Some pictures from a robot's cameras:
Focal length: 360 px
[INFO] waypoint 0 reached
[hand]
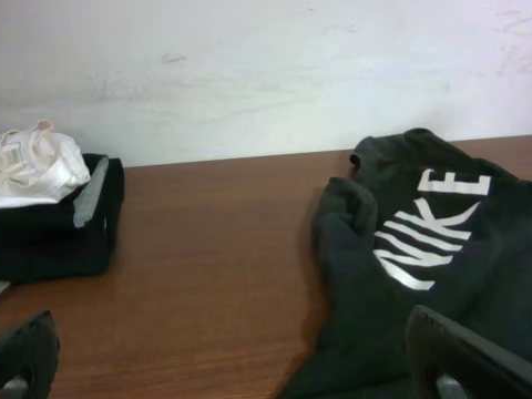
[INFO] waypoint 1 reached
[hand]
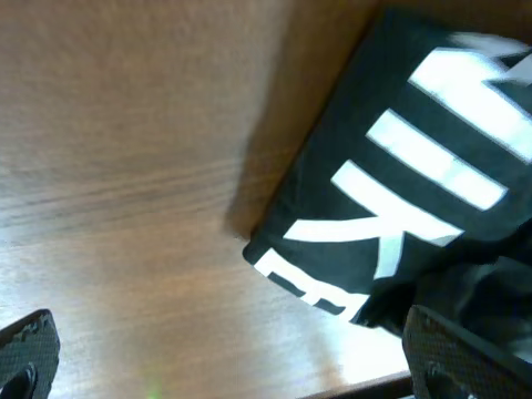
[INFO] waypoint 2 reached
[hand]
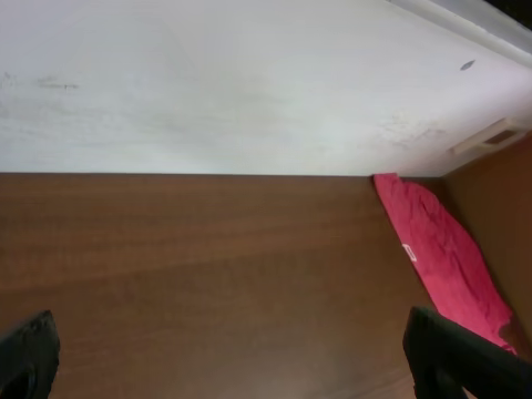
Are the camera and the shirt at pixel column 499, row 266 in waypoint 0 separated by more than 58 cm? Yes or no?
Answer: no
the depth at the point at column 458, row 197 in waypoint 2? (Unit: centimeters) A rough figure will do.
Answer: 111
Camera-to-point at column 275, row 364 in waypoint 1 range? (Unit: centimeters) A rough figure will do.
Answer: 36
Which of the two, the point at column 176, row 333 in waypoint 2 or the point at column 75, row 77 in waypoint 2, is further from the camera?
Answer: point at column 176, row 333 in waypoint 2
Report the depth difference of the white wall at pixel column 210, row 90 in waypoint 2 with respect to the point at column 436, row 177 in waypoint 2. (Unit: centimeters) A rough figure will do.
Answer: -68
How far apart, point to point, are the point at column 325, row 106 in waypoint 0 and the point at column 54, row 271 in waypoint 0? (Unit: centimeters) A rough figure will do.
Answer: 47
